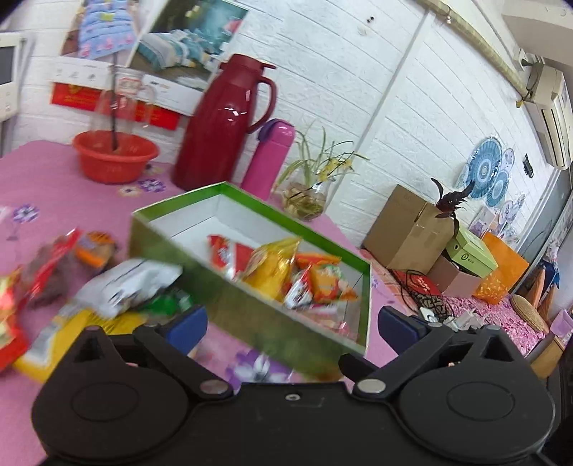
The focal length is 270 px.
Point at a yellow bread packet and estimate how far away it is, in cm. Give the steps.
Position in the image: (269, 266)
Opposite edges: (250, 257), (291, 270)
Apparent size = sqrt((291 - 250)^2 + (270 - 257)^2) = 43 px
Actual size: about 4.9 cm
Depth = focal length * actual size / apparent size = 270 * 4.9 / 43 = 30.8 cm
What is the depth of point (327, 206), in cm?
79.6
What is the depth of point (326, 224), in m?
0.690
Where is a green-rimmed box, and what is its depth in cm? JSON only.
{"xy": [297, 337], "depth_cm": 23.9}
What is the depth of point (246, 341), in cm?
26.2
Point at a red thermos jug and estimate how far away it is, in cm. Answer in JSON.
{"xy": [219, 127], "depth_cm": 46.7}
